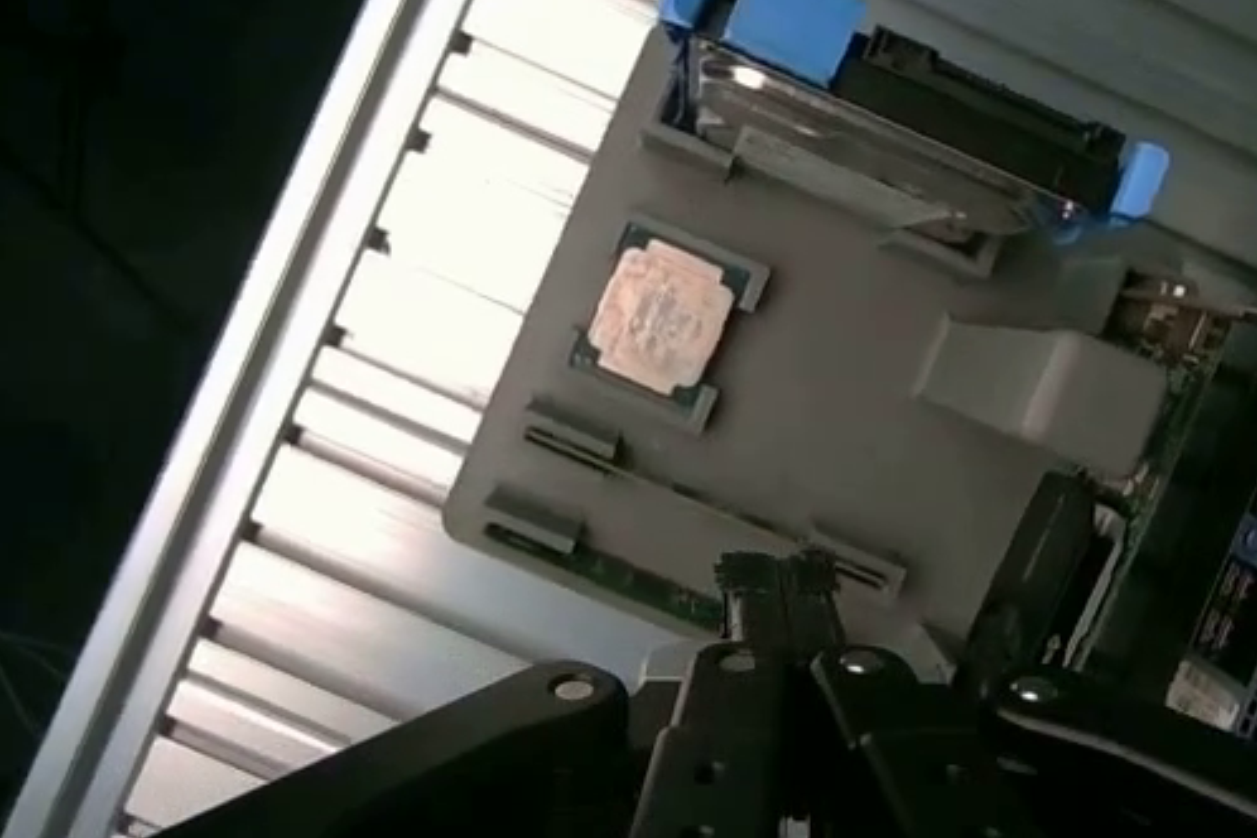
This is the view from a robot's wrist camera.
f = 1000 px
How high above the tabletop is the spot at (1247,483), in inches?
0.6 in.
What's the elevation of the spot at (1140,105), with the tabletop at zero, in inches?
0.0 in.
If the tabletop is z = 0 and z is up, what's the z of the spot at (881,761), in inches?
11.3 in.
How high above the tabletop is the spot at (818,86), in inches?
6.1 in.
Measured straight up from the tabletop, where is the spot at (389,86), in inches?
0.0 in.
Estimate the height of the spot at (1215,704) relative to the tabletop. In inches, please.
1.7 in.
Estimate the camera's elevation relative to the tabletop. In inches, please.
14.6 in.
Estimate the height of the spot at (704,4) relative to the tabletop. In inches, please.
6.3 in.
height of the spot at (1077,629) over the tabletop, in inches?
3.2 in.
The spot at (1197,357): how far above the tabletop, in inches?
3.1 in.
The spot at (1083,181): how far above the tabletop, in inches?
6.1 in.
